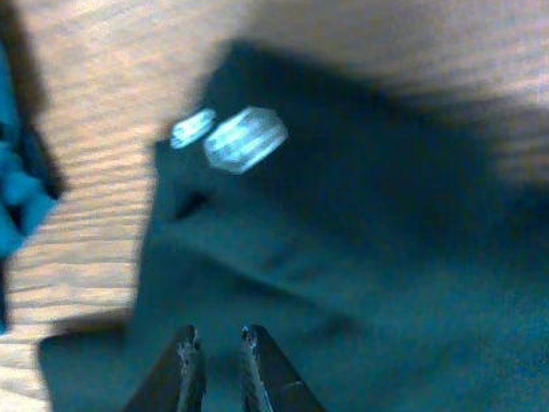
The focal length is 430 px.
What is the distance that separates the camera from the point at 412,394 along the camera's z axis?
0.17 meters

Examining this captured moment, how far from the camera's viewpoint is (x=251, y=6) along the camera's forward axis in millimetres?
177

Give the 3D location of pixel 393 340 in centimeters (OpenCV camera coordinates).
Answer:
(4.4, 5.1, 17.2)

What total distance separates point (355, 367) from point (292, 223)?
6.3cm

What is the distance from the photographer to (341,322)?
176mm

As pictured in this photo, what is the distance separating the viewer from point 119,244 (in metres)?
0.21

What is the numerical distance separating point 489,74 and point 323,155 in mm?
64

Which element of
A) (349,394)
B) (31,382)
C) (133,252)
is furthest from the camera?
(31,382)

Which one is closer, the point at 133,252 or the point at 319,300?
the point at 319,300

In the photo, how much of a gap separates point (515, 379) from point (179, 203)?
140mm

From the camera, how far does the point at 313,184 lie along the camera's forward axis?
6.66 inches

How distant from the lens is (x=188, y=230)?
17.7cm

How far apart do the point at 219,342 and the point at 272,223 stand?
62 millimetres

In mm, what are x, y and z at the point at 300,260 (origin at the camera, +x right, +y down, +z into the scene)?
(9, 21, 169)

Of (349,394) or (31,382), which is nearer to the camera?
(349,394)

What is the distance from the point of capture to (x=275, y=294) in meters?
0.18

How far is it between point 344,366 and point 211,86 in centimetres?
12.7

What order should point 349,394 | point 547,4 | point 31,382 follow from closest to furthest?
point 547,4 → point 349,394 → point 31,382

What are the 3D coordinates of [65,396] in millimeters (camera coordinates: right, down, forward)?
(-106, 97, 209)

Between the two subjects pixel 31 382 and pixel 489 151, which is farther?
pixel 31 382

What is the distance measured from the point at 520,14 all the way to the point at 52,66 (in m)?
0.20

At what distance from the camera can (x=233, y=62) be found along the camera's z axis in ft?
0.59

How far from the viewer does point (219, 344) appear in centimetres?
19.0
